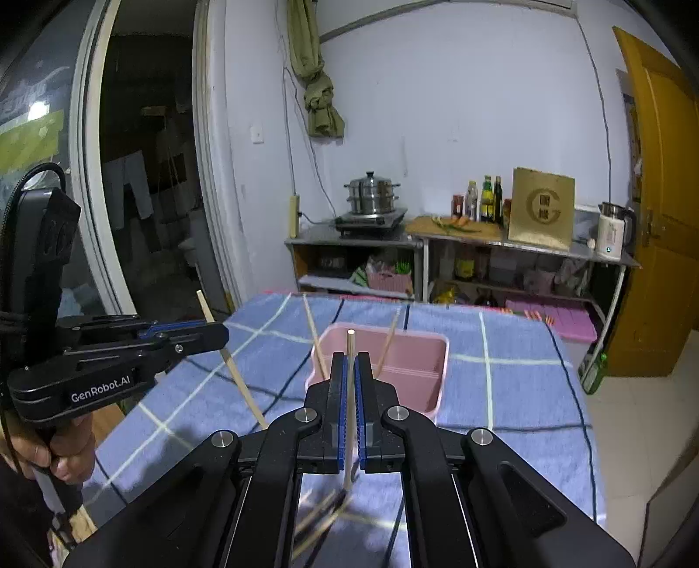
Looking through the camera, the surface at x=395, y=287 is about 1310 mm away.
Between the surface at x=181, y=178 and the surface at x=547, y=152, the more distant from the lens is the surface at x=181, y=178.
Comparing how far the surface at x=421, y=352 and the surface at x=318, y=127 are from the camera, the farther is the surface at x=318, y=127.
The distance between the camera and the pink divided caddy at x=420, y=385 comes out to 276 mm.
